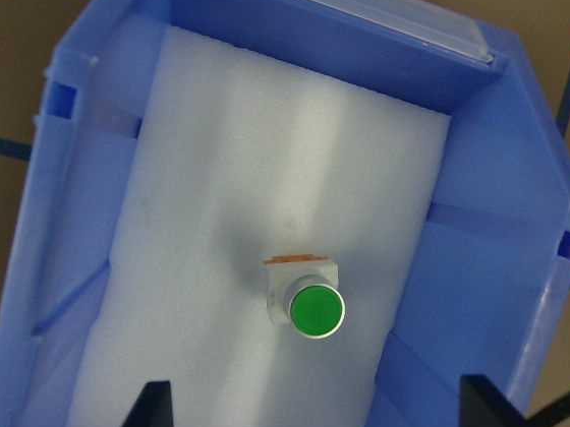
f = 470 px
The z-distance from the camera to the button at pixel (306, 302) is 9.5 inches.
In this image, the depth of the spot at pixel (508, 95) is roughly 9.7 inches.
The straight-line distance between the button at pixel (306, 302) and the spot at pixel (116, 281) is 4.7 inches.
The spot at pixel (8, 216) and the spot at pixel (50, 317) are 4.4 inches apart.
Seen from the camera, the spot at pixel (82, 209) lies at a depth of 7.9 inches.
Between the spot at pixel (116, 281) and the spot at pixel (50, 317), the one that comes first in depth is the spot at pixel (50, 317).
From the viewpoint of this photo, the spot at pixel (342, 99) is 11.3 inches away.
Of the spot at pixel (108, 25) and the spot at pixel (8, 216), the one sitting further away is the spot at pixel (8, 216).
